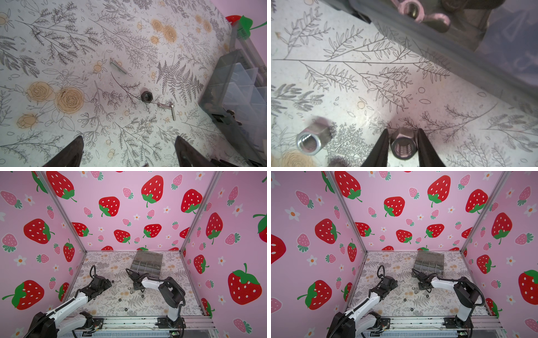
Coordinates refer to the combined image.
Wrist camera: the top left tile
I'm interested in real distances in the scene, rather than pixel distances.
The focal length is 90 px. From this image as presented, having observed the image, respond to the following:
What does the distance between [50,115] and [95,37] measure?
0.141 metres

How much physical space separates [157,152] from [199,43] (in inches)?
11.82

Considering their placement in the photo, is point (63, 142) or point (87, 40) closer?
point (63, 142)

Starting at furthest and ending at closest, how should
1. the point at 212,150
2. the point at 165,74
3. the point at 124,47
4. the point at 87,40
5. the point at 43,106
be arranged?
the point at 212,150 → the point at 165,74 → the point at 124,47 → the point at 87,40 → the point at 43,106

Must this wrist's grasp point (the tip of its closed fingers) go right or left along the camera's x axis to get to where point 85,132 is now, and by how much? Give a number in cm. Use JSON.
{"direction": "left", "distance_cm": 7.3}

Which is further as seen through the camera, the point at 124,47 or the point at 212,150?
the point at 212,150

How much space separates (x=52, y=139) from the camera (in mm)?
135

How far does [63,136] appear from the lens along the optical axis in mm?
139

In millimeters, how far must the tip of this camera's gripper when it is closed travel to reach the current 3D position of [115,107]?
82

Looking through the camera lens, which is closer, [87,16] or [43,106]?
[43,106]

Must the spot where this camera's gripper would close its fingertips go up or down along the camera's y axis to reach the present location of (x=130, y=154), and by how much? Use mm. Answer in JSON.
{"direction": "down", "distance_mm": 64}

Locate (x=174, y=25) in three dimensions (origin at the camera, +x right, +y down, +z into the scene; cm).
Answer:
(11.9, -15.4, 25.2)

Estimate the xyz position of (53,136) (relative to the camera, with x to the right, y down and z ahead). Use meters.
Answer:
(-0.112, 0.068, 0.135)

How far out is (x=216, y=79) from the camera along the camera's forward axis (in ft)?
0.829

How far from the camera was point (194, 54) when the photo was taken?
0.871 ft

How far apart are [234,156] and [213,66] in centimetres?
25.4

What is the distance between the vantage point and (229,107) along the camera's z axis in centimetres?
26.8

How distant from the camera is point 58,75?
14.7 cm

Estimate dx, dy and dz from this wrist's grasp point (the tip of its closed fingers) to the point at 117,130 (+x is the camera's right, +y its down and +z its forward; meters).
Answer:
(-0.023, 0.023, 0.072)

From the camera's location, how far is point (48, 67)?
5.65 inches

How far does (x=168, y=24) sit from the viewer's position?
0.244m

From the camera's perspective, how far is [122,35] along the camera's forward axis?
7.63 inches

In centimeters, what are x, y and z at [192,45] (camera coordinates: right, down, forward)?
(17.8, -11.0, 26.8)

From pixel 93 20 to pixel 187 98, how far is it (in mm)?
265

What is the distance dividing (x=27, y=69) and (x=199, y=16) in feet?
1.439

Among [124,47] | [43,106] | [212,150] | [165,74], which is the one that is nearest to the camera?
[43,106]

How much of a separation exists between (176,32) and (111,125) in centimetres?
26.9
